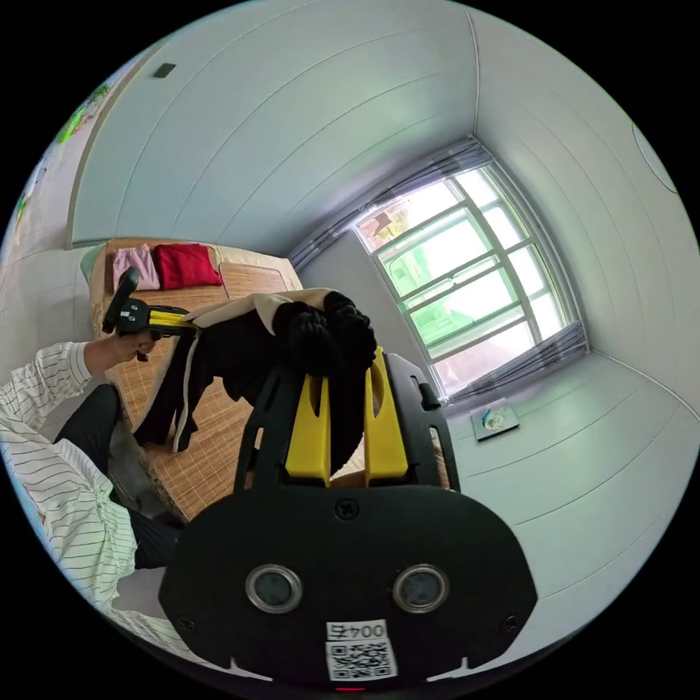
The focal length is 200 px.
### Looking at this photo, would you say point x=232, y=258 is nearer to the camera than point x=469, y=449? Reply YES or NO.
YES

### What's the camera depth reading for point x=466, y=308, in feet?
8.5 feet

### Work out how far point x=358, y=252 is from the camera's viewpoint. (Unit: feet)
9.2 feet

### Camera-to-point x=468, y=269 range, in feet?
8.0 feet

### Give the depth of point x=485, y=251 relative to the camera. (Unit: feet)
7.5 feet

